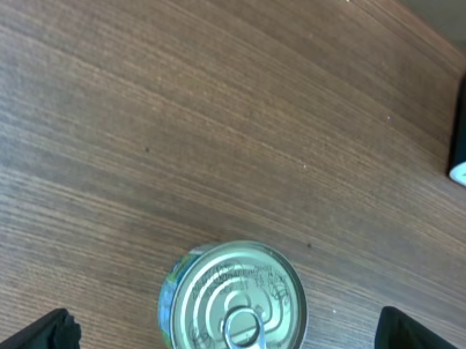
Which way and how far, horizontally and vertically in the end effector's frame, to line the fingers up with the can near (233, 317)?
right 0.3 cm, then down 6.4 cm

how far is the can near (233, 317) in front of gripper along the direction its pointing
roughly 7.0 cm

